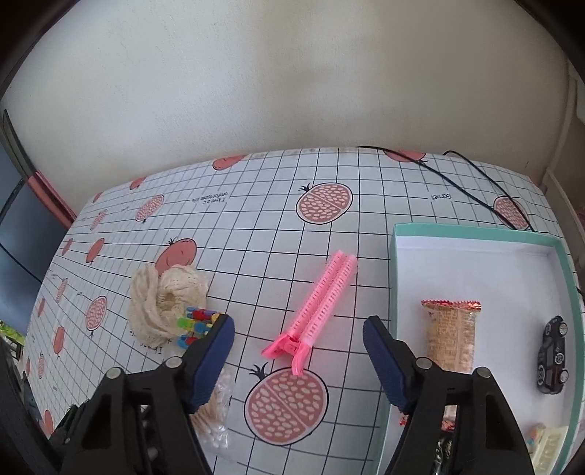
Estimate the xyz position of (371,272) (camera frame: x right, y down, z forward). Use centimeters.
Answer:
(6.8, 1.3, 19.6)

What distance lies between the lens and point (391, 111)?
0.293 meters

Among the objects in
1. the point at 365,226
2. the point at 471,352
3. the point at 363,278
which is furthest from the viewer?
the point at 365,226

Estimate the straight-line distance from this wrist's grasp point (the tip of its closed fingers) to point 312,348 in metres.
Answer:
0.056

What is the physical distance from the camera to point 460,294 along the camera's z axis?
0.517 feet

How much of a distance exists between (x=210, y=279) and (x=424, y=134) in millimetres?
405

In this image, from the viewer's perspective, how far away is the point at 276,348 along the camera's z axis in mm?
157

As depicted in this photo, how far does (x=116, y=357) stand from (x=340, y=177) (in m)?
0.377

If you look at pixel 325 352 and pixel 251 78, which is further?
pixel 251 78

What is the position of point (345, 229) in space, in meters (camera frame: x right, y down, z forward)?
(0.051, -0.030, 0.228)

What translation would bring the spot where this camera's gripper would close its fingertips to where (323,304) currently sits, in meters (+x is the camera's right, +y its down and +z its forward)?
(0.019, -0.001, 0.035)

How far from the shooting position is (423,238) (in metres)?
0.183

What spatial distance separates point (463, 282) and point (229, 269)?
232mm

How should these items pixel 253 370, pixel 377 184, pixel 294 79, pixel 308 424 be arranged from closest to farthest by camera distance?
1. pixel 308 424
2. pixel 253 370
3. pixel 377 184
4. pixel 294 79

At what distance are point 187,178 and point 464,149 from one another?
0.525m

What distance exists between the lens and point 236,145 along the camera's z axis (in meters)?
0.422

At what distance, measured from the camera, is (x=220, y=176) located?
340 mm

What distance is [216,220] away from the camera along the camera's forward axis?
0.918 feet

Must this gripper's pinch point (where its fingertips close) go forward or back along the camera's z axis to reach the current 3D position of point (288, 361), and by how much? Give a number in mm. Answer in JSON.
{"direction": "forward", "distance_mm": 39}

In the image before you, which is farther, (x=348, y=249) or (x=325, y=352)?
(x=348, y=249)

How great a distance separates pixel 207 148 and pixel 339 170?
0.328 metres

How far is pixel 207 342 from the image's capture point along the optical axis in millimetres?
85

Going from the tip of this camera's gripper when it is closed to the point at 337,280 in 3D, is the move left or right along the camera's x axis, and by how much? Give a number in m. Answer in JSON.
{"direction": "right", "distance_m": 0.031}

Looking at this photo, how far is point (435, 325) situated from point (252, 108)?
427 mm

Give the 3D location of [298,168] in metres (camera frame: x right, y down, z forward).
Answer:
(0.002, -0.126, 0.303)

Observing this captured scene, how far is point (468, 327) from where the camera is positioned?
123 millimetres

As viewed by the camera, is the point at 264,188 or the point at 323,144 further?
the point at 323,144
